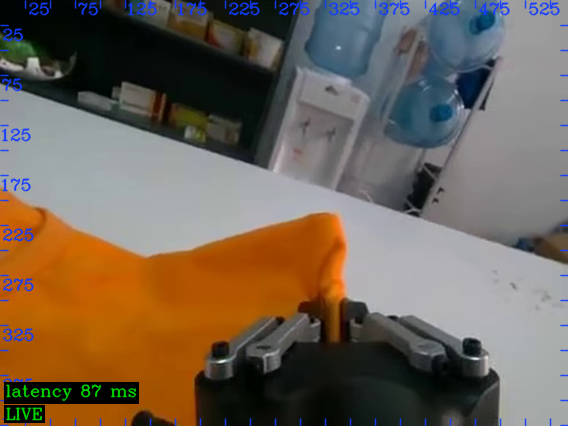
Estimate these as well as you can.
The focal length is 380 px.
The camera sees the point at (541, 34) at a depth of 1.65 meters.
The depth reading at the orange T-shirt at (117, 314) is 0.25 meters.
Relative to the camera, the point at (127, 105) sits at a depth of 1.70 meters.
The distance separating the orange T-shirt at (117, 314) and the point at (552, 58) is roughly 2.15 meters.
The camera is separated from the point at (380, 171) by 1.98 meters.
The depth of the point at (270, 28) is 1.65 meters.
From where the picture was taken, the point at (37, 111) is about 0.51 meters away.
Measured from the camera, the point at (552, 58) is 1.70 meters away.
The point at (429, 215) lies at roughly 2.09 meters from the camera.
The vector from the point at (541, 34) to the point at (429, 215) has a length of 1.02 meters.
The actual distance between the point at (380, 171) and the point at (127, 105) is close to 1.24 meters.
